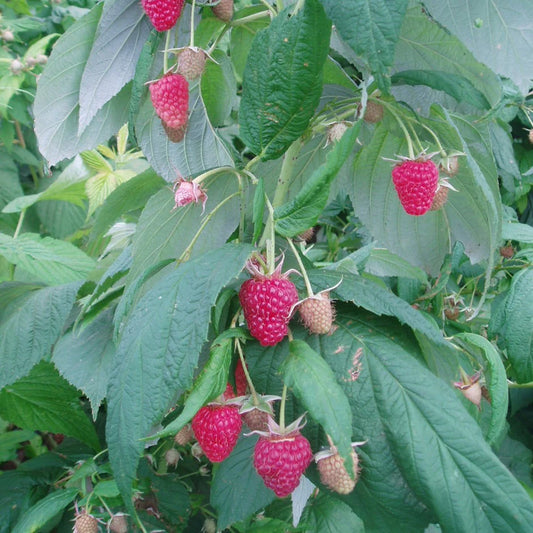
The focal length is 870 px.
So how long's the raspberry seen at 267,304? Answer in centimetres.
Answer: 2.9 centimeters
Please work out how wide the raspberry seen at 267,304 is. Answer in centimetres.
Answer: 1.9 centimeters
